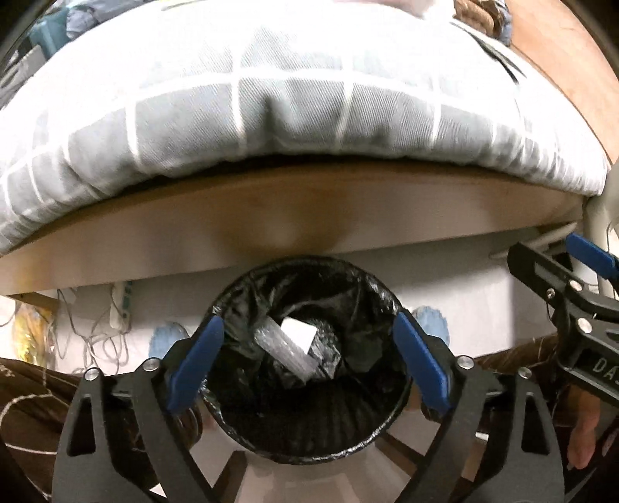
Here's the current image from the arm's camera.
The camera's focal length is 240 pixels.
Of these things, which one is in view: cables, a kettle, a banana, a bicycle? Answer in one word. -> Cables
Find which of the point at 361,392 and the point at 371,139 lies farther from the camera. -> point at 361,392
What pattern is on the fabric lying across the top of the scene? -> White grid lines on grey
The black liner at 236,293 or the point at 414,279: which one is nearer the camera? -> black liner at 236,293
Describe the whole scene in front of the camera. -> The camera looks down past a dark gripper with blue pads at a round bin with a shiny plastic lining and a little rubbish inside. Behind it is a wooden edge with checked grey and white fabric on top. Cables lie on the pale floor to the left, and part of another similar gripper shows on the right.
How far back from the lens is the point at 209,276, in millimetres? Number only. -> 532
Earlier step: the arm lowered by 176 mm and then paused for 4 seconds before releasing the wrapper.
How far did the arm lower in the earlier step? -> The arm lowered by 176 mm.
